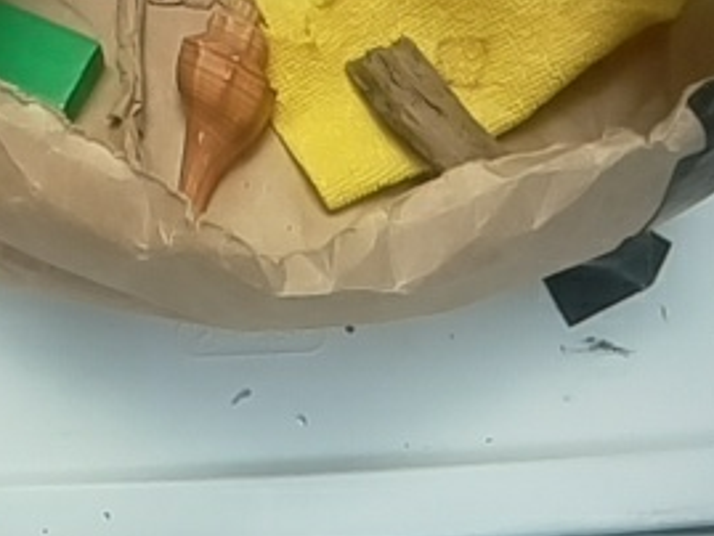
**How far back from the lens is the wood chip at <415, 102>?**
0.287 m

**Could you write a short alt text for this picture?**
A spiral seashell, a piece of wood, a yellow cloth and a green block rest in a brown paper container on a pale surface.

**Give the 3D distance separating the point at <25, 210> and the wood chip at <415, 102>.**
0.152 m

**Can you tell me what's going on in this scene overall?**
A crumpled brown paper container holds a mix of items, including an orange-brown shell, a yellow textured cloth with a piece of wood on it, and a green block. It sits on a pale, bluish-white surface scattered with small dark specks, and a black scrap lies near its right side.

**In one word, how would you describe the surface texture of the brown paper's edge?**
Crumpled

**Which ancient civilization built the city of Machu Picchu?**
The Inca

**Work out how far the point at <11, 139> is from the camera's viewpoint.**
0.163 m

